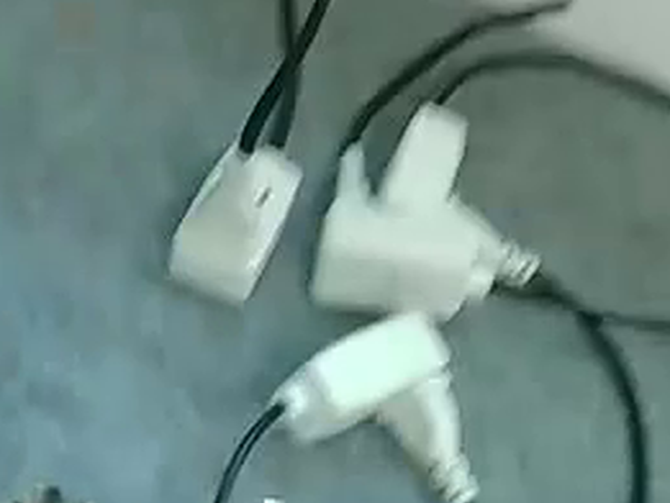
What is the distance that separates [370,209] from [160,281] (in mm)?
71

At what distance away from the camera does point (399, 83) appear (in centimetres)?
43.4

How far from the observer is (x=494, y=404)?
37.0 centimetres

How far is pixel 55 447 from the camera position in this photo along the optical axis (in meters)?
0.324

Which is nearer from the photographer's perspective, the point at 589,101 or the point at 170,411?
the point at 170,411

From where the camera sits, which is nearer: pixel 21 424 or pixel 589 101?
pixel 21 424

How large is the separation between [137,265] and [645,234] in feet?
0.589

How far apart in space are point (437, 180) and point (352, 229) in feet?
0.122

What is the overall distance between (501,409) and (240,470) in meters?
0.088

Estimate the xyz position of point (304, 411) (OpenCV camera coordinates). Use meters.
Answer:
(-0.009, 0.048, 0.343)

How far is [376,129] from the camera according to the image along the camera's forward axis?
421 millimetres

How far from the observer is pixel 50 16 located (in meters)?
0.414

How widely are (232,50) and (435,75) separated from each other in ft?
0.250

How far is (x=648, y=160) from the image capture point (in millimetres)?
444

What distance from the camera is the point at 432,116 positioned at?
40.4cm

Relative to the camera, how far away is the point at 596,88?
459 mm

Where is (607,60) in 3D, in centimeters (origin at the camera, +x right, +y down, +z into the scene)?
(10.3, -7.3, 46.8)

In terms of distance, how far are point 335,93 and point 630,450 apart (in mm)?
159

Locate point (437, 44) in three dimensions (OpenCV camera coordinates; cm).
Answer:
(3.8, -7.7, 44.9)

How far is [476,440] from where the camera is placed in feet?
1.185
